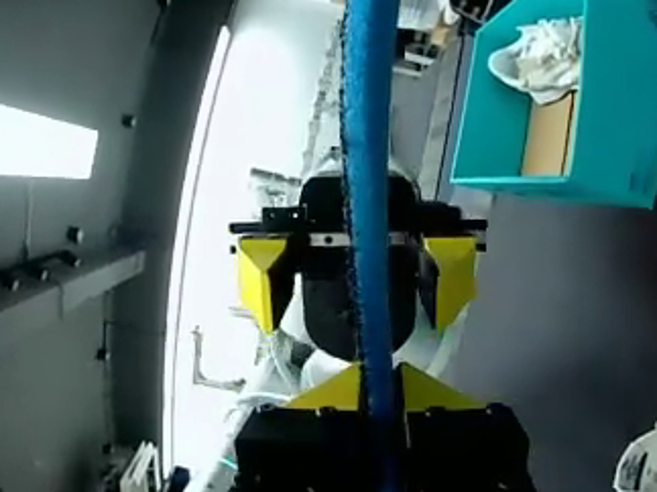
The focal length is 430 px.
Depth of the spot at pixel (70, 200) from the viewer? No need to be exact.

~354 cm

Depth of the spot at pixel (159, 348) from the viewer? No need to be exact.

~499 cm

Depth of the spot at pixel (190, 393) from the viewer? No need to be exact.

~505 cm

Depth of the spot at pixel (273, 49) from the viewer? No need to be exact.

~456 cm

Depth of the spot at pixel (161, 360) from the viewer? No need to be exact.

~501 cm

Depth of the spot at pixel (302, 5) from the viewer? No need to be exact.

~448 cm

